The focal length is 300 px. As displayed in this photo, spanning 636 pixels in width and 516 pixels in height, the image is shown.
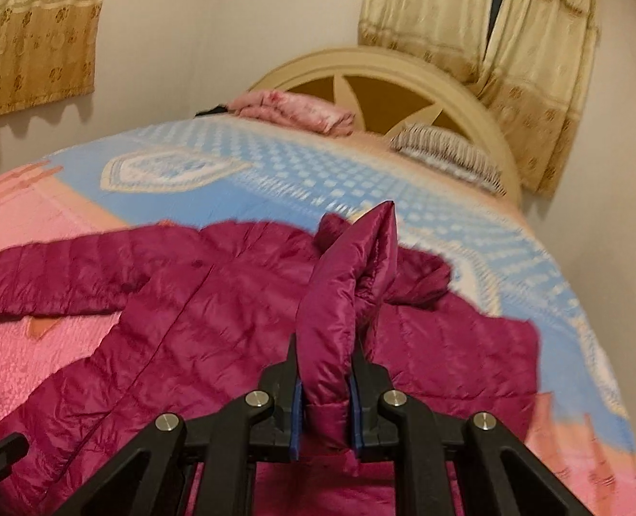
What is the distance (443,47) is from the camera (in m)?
1.245

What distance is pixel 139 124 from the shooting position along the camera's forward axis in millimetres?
1615

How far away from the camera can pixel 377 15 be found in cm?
127.4

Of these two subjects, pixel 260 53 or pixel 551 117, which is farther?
pixel 260 53

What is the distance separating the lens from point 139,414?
0.166 metres

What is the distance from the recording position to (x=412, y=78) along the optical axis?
4.513 ft

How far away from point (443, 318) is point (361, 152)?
0.927 m

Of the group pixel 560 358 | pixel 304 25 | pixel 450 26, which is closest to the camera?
pixel 560 358

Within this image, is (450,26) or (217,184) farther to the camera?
(450,26)

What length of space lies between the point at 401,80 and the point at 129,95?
1.693m

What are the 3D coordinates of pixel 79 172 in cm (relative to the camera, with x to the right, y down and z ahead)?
(-56.2, -20.3, 50.1)

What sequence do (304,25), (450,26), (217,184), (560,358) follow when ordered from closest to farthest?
(560,358)
(217,184)
(450,26)
(304,25)

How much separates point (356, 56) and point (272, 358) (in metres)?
1.750

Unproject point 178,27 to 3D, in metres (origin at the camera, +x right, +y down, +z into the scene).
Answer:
(-0.983, -1.623, 1.413)

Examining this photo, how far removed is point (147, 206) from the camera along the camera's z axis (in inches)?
17.50

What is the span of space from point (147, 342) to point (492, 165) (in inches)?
62.17

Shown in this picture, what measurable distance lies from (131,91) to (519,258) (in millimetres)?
2184

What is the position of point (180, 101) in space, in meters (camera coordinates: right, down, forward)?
(-1.063, -1.210, 1.864)

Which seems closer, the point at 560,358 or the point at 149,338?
the point at 149,338

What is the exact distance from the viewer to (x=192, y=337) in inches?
9.11

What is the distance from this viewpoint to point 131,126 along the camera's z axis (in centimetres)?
154.8

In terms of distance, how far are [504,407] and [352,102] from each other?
67.31 inches

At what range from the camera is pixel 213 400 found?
195 millimetres
